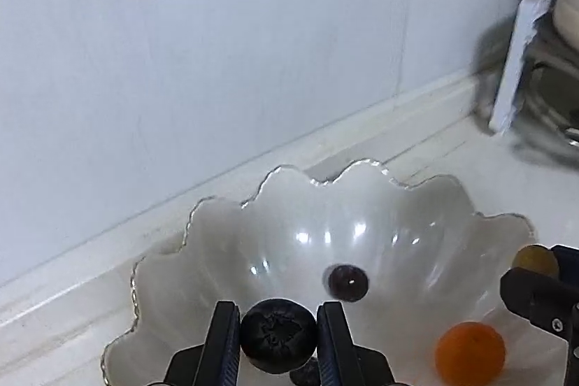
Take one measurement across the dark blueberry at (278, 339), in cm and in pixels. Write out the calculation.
Actual size ≈ 2.2 cm
Endpoints: (278, 298), (278, 373)
Apparent size = 373 − 298 = 75 px
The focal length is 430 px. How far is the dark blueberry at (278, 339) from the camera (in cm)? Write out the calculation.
Depth = focal length × actual size ÷ apparent size = 430 × 2.2 ÷ 75 = 12.6 cm
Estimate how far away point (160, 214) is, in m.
0.301
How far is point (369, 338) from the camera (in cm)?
27.7
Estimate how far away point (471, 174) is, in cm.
40.8
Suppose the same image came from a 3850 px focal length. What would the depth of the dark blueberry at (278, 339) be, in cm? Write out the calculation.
Depth = focal length × actual size ÷ apparent size = 3850 × 2.2 ÷ 75 = 112.9 cm
